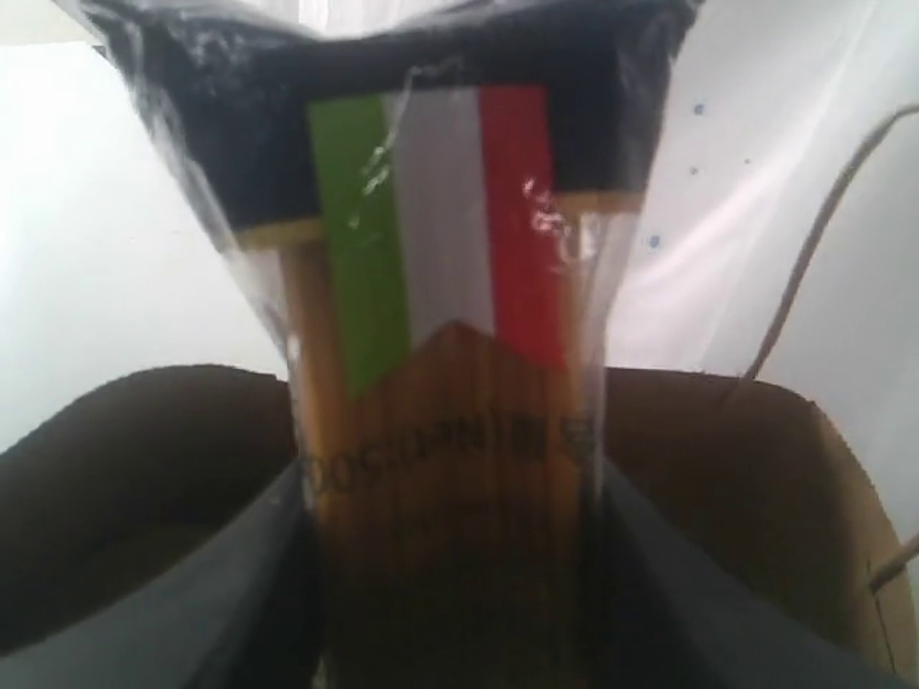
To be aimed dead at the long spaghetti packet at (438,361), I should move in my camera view up.
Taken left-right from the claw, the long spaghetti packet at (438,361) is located 0.2 centimeters to the left.
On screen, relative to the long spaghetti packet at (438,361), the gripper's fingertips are lower.
